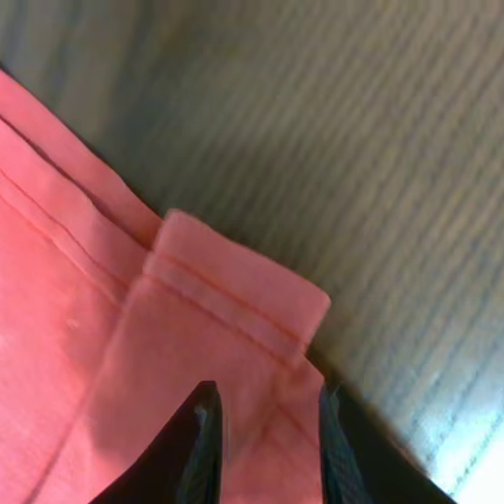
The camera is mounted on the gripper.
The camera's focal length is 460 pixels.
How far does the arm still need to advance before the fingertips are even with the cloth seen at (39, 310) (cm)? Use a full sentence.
In the gripper's forward direction, the gap from the tips to the cloth seen at (39, 310) measures 4.9 centimeters.

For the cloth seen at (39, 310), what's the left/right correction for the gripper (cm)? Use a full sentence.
Laterally, the cloth seen at (39, 310) lies away from the gripper tips by 7.1 centimeters left.

